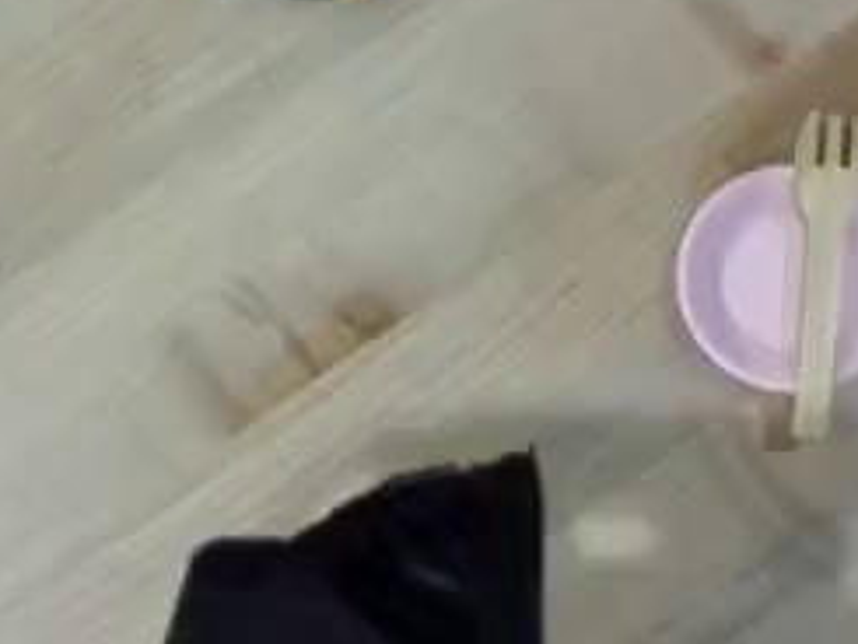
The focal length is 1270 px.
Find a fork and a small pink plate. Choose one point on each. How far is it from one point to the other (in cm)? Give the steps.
Fork: pixel (831, 159), depth ~ 43.5 cm
Small pink plate: pixel (740, 271), depth ~ 44.5 cm
Gap across the image ~ 4.7 cm
Depth gap = 44.5 - 43.5 = 1.0 cm
Total distance = sqrt(gap across the image**2 + depth gap**2) = sqrt(4.7**2 + 1.0**2) = 4.8 cm
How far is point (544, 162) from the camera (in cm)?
45.4
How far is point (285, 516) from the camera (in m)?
0.44
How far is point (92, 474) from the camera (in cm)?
44.3
